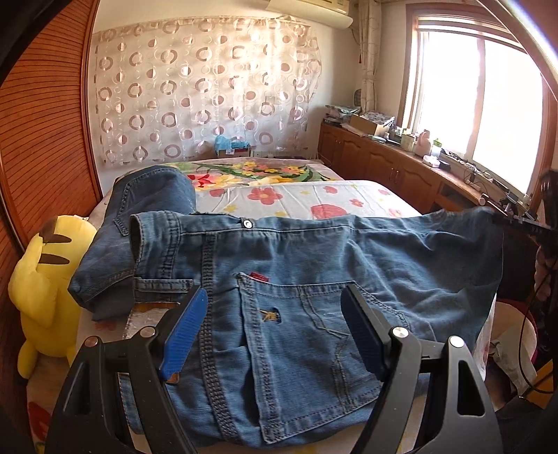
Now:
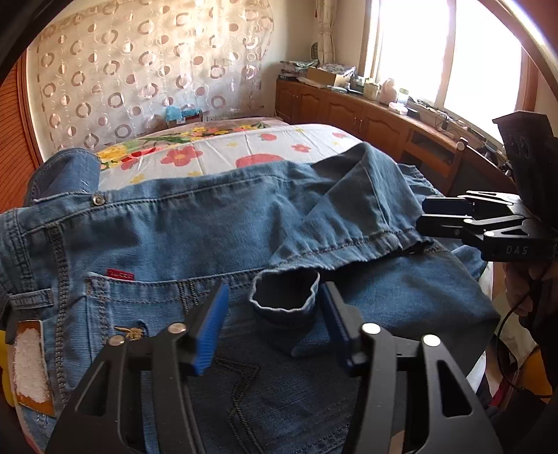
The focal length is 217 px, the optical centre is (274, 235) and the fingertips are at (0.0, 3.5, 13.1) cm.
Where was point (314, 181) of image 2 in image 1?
[372, 231]
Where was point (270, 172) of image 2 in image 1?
[346, 223]
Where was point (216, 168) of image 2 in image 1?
[297, 211]
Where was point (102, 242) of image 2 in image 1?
[241, 253]
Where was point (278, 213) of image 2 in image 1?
[352, 251]
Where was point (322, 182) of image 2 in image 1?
[377, 232]
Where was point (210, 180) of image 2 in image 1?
[314, 224]
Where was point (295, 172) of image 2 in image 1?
[359, 224]
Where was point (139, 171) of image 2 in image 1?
[230, 202]
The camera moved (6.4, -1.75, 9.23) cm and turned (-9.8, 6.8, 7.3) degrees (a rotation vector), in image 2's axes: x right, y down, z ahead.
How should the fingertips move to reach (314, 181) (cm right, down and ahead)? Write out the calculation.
In image 1: (372, 231)
Lens distortion: too large to triangulate
Depth ≈ 21.0 cm
Right of the camera ≈ 4.1 cm
Down from the camera ≈ -5.4 cm
Offset = (right, down, depth) - fingertips = (4.1, -5.4, 21.0) - (0.0, 3.5, 13.1) = (4.1, -8.9, 7.9) cm
Between the fingers? no
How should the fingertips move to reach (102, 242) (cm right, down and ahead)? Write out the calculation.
In image 1: (241, 253)
Lens distortion: too large to triangulate
Depth ≈ 11.2 cm
Right of the camera ≈ -11.6 cm
Down from the camera ≈ 0.5 cm
Offset = (right, down, depth) - fingertips = (-11.6, 0.5, 11.2) - (0.0, 3.5, 13.1) = (-11.6, -3.0, -1.9) cm
Between the fingers? no
